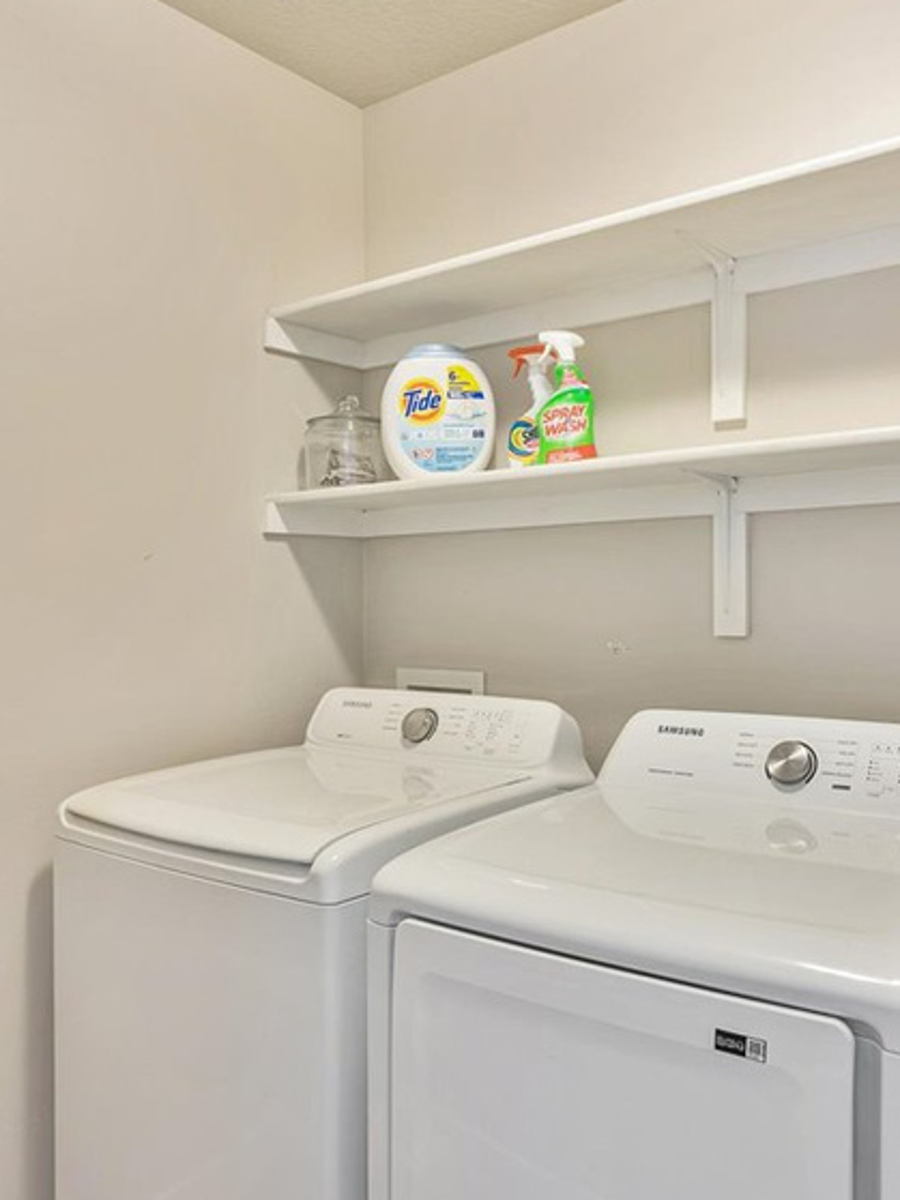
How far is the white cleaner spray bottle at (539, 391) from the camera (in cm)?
193.4
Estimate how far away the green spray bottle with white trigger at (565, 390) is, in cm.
182.5
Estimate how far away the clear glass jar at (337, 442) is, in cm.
210.7
